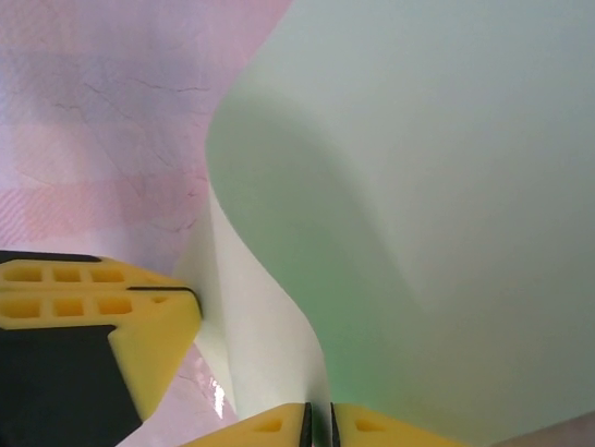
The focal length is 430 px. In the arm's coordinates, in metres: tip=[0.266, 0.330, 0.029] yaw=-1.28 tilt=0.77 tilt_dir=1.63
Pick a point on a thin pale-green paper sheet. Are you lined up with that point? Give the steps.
Thin pale-green paper sheet: pixel (437, 171)
Spot straight below the gripper: (323, 421)
Error right in the picture ≈ 0.015 m
Error up in the picture ≈ 0.054 m
Picture right, in the arm's axes = (cos(yaw), sin(yaw)) = (cos(-1.28), sin(-1.28)) = (0.287, -0.958)
Picture up, in the arm's axes = (-sin(yaw), cos(yaw)) = (0.958, 0.287)
Move = error right * picture right + error up * picture up = 0.015 * (0.287, -0.958) + 0.054 * (0.958, 0.287) = (0.056, 0.001) m
Target = tip + move = (0.266, 0.330) + (0.056, 0.001) = (0.322, 0.331) m
Length of the move = sqrt(0.056^2 + 0.001^2) = 0.056 m
Lined up (within 0.02 m)? 0.056 >= 0.02, so no
